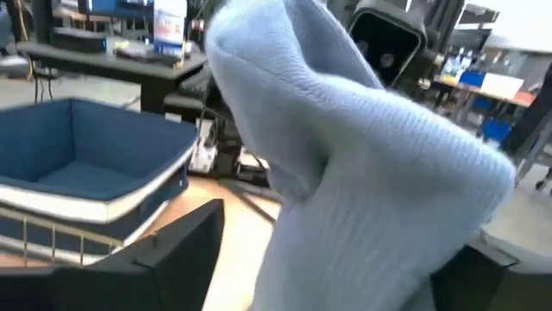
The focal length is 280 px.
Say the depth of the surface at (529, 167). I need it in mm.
3443 mm
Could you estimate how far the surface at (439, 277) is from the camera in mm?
75 mm
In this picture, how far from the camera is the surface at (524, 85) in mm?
3912 mm
